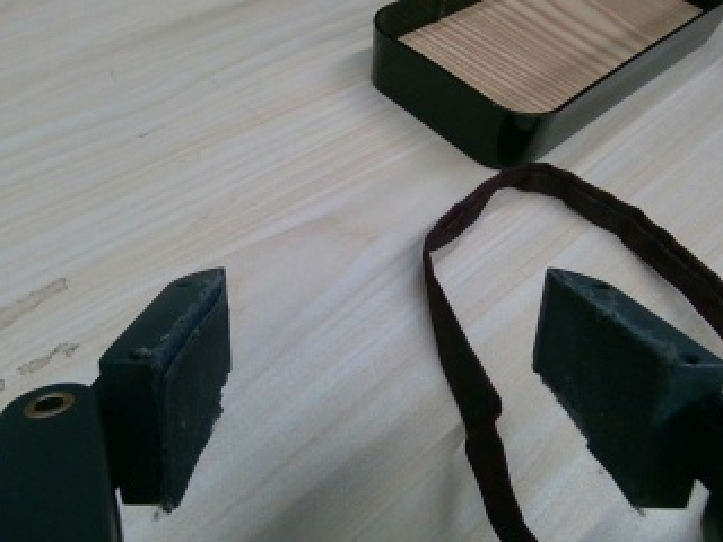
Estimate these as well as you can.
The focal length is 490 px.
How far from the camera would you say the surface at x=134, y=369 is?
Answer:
roughly 6.7 cm
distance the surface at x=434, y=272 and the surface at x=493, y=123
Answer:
roughly 6.7 cm
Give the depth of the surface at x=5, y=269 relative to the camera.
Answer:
roughly 17.0 cm
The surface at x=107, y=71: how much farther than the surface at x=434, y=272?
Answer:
roughly 5.3 cm
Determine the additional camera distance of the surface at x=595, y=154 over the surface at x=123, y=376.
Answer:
roughly 15.9 cm
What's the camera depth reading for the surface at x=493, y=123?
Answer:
roughly 19.9 cm
